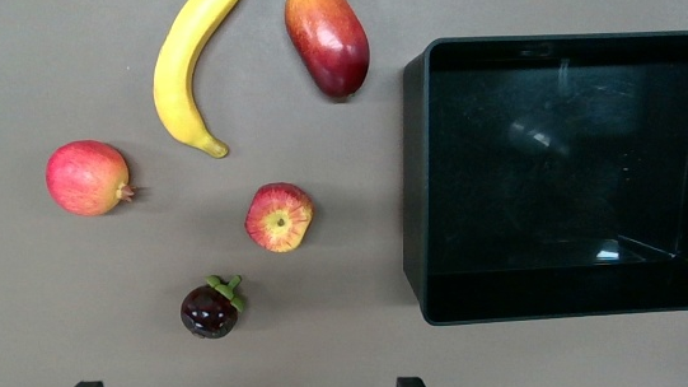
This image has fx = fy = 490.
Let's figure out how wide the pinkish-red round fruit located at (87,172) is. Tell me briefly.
7.8cm
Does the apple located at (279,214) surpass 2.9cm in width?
yes
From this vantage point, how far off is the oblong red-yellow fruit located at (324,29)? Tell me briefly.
44.6cm from the camera.
